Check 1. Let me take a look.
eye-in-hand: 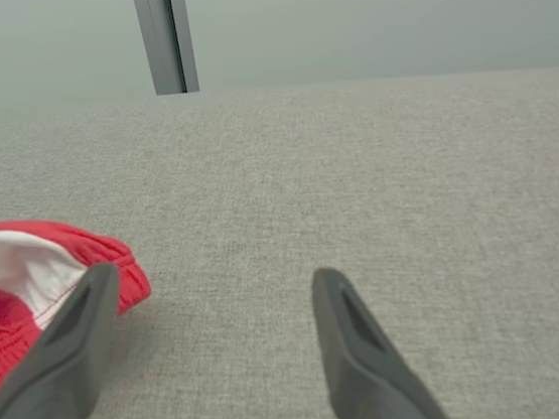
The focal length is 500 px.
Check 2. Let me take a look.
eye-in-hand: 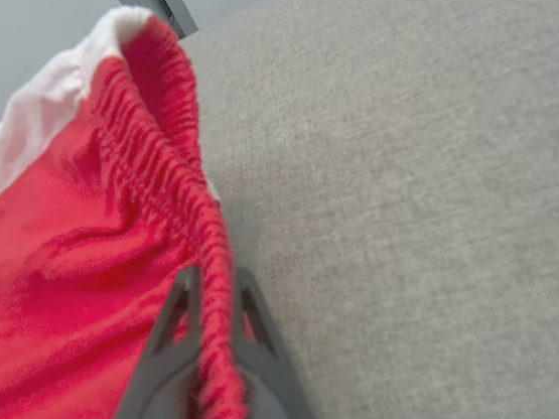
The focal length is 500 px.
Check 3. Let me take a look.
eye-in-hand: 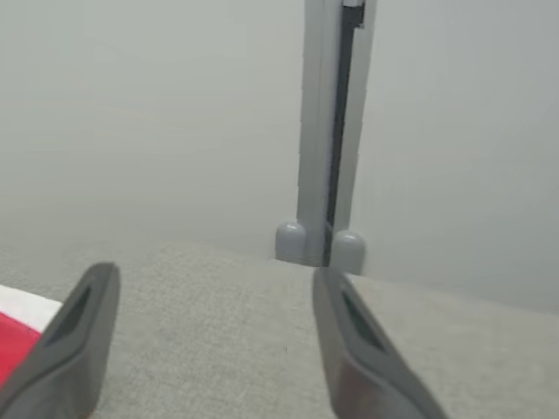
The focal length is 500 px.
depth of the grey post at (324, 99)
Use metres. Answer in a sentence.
From where the picture was taken, the grey post at (324, 99) is about 0.556 meters away.
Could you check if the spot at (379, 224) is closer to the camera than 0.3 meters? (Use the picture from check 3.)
No.
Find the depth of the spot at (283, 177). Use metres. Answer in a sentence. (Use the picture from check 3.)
Seen from the camera, the spot at (283, 177) lies at a depth of 0.604 meters.
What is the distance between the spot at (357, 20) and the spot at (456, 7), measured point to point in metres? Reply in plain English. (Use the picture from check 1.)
Straight-line distance, the spot at (357, 20) to the spot at (456, 7): 0.113 meters.
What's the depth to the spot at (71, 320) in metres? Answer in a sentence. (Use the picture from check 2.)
The camera's distance to the spot at (71, 320) comes out to 0.130 meters.
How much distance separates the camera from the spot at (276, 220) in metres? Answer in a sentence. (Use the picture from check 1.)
The image puts the spot at (276, 220) at a depth of 0.233 meters.
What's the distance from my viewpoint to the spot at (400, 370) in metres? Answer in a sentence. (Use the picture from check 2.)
The z-distance from the camera to the spot at (400, 370) is 0.106 meters.
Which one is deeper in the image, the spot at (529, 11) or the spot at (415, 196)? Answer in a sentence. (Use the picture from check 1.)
In terms of distance to the camera, between the spot at (415, 196) and the spot at (529, 11) the larger belongs to the spot at (529, 11).
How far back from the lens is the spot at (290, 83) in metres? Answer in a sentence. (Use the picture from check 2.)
The z-distance from the camera to the spot at (290, 83) is 0.202 meters.
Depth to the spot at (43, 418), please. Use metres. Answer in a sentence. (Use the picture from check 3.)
The spot at (43, 418) is at a depth of 0.065 meters.
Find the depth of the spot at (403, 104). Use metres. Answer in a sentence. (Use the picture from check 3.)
The z-distance from the camera to the spot at (403, 104) is 0.533 meters.
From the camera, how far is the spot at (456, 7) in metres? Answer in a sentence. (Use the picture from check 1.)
Looking through the camera, the spot at (456, 7) is about 0.623 meters away.
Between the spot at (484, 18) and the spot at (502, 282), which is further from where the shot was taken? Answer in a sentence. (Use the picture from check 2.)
When the spot at (502, 282) and the spot at (484, 18) are compared by camera distance, the farther is the spot at (484, 18).
